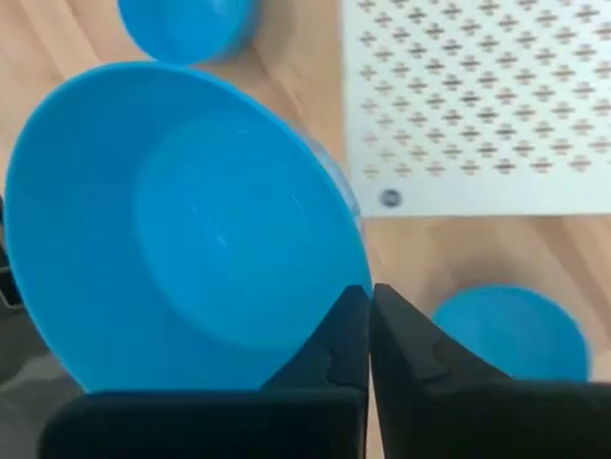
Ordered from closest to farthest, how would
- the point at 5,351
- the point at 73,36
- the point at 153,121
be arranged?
the point at 153,121 → the point at 73,36 → the point at 5,351

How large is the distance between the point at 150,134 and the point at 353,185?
0.331 feet

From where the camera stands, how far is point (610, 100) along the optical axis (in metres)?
0.172

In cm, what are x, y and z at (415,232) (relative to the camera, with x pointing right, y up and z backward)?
(9.2, -0.3, -33.9)

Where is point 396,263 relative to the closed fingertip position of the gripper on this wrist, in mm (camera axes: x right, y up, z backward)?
(62, -10, -239)

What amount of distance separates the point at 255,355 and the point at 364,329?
0.325 feet

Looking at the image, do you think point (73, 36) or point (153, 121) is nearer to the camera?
point (153, 121)

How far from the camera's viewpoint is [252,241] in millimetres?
161

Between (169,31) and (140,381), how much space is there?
32.4cm

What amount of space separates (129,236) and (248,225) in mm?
50

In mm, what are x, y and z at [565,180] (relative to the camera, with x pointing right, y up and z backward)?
(119, 23, -182)

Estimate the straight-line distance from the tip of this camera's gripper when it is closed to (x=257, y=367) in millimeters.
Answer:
72

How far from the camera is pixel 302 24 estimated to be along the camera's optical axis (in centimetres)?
34.2

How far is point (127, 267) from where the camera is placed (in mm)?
167

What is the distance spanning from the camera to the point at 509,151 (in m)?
0.187

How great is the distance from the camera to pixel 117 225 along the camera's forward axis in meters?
0.164

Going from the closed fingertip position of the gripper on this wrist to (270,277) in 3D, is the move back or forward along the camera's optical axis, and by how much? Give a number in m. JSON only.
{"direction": "forward", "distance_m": 0.054}

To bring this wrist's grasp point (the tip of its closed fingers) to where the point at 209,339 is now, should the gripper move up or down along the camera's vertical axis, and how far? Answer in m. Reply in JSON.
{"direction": "down", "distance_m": 0.026}

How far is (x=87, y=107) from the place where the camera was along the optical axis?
0.128 metres

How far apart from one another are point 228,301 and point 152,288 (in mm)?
32

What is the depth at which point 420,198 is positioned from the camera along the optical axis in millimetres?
202

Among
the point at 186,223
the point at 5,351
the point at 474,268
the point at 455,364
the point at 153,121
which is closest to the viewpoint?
the point at 455,364

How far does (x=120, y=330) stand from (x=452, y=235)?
0.259 metres

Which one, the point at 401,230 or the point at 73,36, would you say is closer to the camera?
the point at 401,230

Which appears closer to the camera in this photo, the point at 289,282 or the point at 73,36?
the point at 289,282

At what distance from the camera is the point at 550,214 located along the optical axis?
0.186 meters

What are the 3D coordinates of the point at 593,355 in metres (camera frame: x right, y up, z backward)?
(0.228, -0.099, -0.310)
